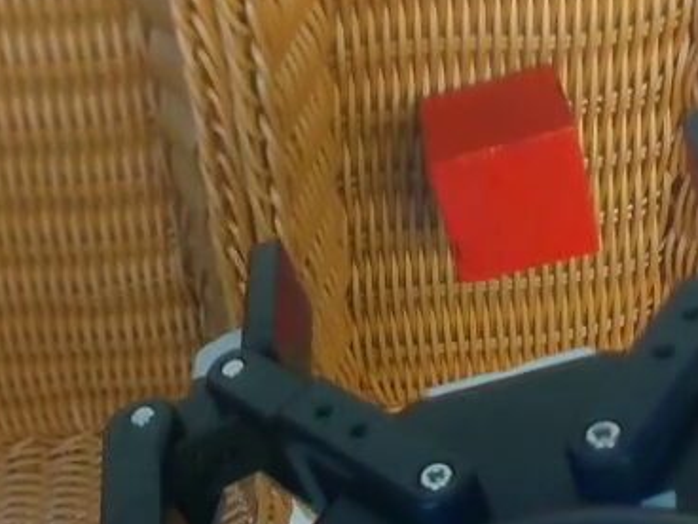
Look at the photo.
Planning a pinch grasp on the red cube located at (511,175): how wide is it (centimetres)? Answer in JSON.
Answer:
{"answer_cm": 5.0}
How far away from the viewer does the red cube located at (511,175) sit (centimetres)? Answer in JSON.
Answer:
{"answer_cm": 38.3}
